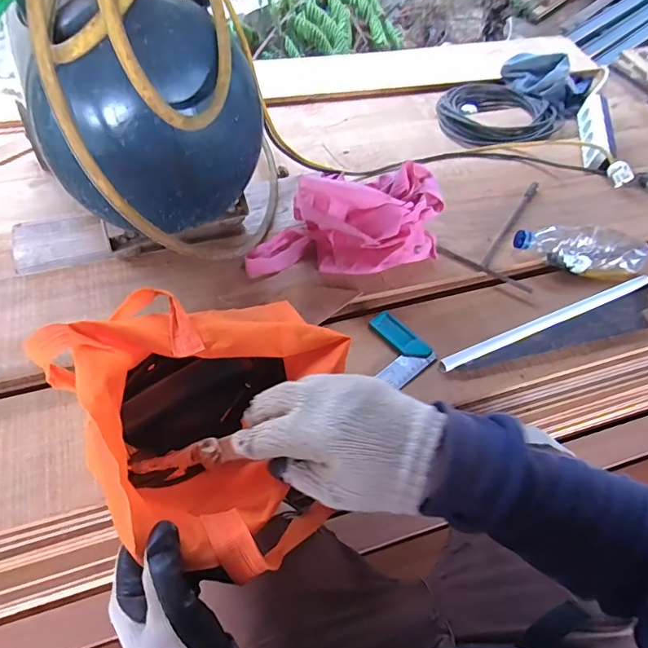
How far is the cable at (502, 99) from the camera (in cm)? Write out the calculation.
Edges: (438, 123), (555, 110)
Actual size ≈ 29.4 cm
Size in pixels = sqrt((555 - 438)^2 + (123 - 110)^2) = 118 px
Focal length ≈ 460 px
Distance = focal length * actual size / size in pixels = 460 * 29.4 / 118 = 114.6 cm
